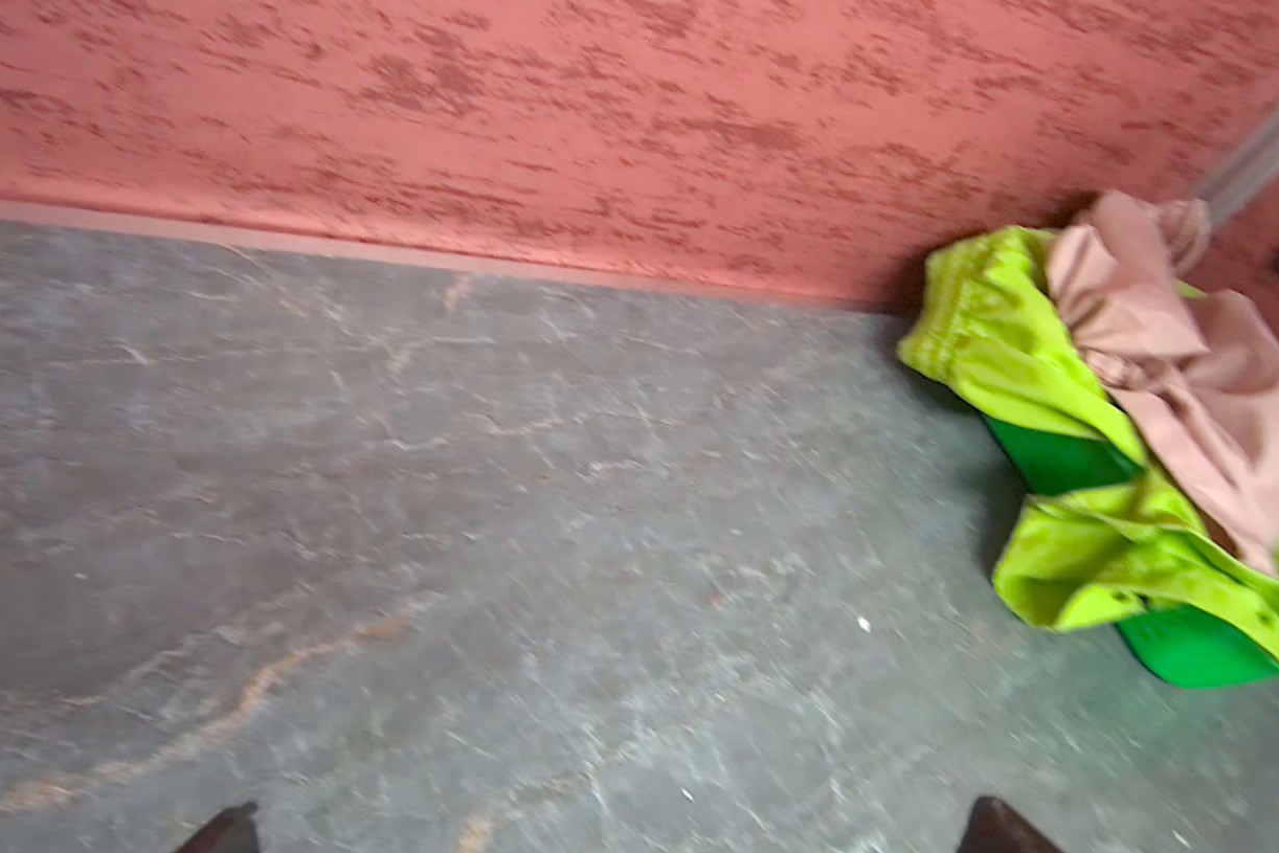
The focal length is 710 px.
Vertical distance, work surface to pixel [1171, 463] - 11.8 centimeters.
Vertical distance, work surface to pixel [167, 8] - 11.7 centimeters.
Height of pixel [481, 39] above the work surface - 14.0 centimeters.
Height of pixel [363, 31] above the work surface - 12.8 centimeters.
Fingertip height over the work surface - 24.3 centimeters.
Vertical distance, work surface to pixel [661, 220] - 4.0 centimeters.
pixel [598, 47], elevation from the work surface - 15.3 centimeters.
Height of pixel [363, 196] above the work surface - 1.9 centimeters.
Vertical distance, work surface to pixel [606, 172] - 7.0 centimeters.
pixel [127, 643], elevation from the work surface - 0.0 centimeters.
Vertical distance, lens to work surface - 34.2 centimeters.
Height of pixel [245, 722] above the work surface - 0.0 centimeters.
